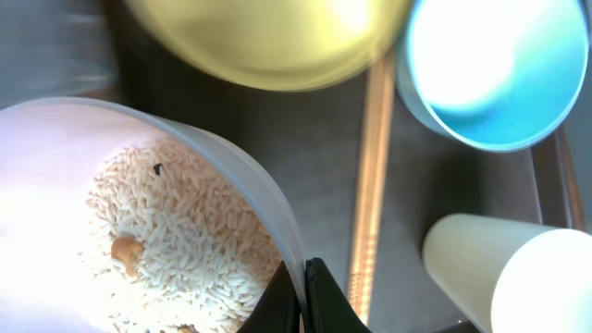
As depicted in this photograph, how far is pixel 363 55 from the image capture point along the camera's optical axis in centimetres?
20.5

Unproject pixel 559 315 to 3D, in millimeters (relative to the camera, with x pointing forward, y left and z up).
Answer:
(156, -136, -78)

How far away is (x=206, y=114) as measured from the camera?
205 mm

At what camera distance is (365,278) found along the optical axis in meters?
0.229

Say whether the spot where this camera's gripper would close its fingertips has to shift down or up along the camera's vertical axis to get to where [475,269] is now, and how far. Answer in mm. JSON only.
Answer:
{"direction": "down", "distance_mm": 24}

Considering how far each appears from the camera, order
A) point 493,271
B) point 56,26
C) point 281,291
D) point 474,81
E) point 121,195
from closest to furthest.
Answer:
point 281,291 < point 121,195 < point 493,271 < point 56,26 < point 474,81

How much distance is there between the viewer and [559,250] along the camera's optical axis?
152 mm

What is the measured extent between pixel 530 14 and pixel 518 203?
14.1 centimetres

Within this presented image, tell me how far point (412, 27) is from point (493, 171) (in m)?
0.139

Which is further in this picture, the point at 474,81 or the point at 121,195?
the point at 474,81

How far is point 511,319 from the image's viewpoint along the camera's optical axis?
15.1 centimetres

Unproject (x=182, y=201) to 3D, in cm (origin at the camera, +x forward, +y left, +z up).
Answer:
(13.5, 5.2, -1.5)

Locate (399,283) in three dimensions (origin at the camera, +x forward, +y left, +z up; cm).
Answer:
(23.3, -7.9, -9.1)

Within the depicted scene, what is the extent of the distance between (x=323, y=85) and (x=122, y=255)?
0.159 m

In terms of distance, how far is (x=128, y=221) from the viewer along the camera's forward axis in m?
0.132

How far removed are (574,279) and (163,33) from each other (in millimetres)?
266

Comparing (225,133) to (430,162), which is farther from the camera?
(430,162)

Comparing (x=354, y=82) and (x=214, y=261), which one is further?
(x=354, y=82)

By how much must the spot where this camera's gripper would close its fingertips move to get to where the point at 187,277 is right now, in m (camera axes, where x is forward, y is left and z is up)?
(0.039, 0.049, -0.016)

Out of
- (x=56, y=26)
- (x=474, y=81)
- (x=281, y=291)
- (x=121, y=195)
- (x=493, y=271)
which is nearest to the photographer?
(x=281, y=291)

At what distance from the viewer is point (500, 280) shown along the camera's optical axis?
0.150 m

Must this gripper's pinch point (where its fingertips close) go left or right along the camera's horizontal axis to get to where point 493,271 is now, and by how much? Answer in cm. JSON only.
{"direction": "right", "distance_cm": 10.3}

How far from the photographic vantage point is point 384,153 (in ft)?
0.729

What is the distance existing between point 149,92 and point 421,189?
20.7 cm

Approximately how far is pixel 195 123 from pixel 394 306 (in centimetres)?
20.3

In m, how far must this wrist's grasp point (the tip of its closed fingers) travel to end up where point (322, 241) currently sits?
0.131

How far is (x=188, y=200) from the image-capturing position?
0.135 metres
